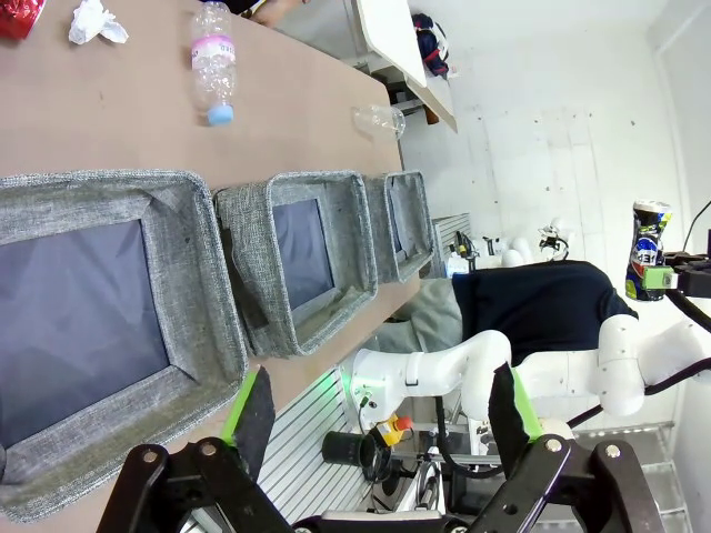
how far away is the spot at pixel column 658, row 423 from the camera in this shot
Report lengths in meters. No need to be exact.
3.1 m
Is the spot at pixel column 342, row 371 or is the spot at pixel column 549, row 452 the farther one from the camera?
The spot at pixel column 342, row 371
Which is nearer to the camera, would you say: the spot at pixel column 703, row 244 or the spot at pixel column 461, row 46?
The spot at pixel column 703, row 244
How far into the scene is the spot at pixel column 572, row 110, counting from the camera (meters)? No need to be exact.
2.9 m
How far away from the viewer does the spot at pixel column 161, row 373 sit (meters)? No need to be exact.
0.4 m
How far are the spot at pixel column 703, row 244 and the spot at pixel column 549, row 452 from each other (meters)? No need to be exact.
3.6 m
